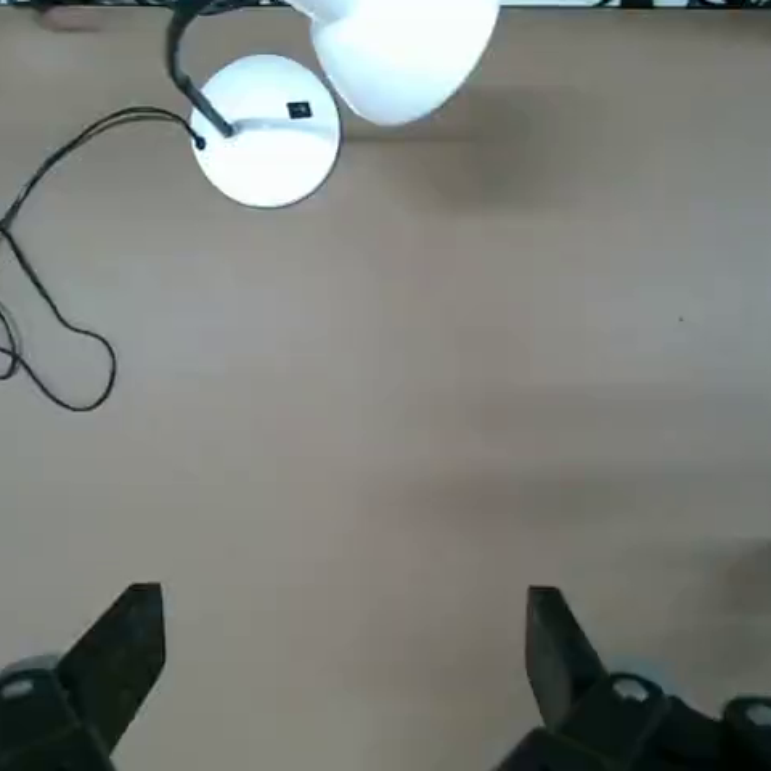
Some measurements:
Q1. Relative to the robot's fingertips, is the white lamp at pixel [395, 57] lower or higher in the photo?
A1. Higher.

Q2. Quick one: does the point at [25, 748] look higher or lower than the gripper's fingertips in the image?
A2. Lower.

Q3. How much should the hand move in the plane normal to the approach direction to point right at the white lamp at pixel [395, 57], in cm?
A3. Right 1.2 centimetres / up 19.9 centimetres.

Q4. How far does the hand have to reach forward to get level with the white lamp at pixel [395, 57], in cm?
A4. Approx. 18.2 centimetres.

